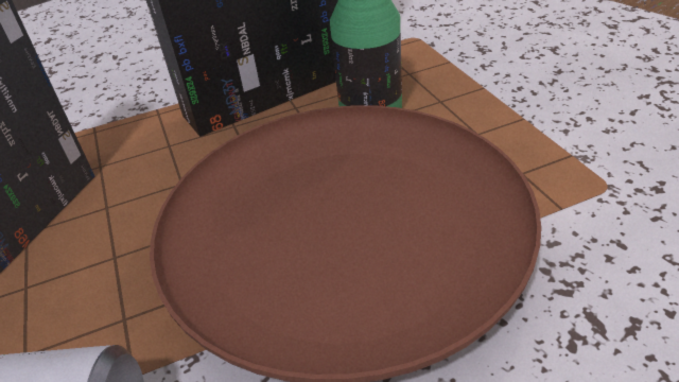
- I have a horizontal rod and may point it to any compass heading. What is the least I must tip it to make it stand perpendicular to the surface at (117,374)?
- 0°
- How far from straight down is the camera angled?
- 50°
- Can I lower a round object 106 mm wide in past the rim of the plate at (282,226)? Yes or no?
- Yes
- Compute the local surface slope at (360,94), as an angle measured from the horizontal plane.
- 90°
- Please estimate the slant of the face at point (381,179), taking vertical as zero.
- 90°
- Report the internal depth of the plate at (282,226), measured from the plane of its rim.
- 19 mm
